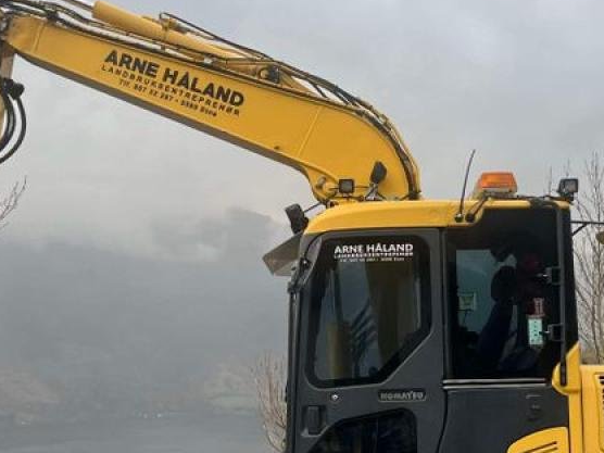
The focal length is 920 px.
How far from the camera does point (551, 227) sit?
5480 mm

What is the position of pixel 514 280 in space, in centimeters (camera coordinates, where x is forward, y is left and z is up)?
(542, -127, -32)

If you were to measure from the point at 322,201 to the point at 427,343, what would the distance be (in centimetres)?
154

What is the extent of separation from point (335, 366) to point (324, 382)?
0.38ft

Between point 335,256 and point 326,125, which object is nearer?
point 335,256

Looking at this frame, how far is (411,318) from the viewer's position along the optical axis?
5340 mm

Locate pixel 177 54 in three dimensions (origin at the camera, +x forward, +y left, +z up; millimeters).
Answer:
(6647, 862, 1185)

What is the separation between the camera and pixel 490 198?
215 inches

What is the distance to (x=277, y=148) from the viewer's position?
654 cm

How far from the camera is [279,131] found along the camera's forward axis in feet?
21.5

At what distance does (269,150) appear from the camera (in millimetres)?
6557

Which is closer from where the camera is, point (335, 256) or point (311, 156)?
point (335, 256)

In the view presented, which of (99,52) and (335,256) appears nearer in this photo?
(335,256)

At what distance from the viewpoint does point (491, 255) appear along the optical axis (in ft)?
17.8

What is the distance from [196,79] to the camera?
6.60 m

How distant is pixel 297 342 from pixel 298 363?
0.12 meters

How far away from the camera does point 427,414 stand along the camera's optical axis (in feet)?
17.1

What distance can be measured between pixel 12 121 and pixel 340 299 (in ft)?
9.30

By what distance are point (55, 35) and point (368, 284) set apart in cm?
299

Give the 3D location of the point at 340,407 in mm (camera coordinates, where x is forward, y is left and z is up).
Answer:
(5241, -225, -1052)

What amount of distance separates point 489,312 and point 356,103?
191cm
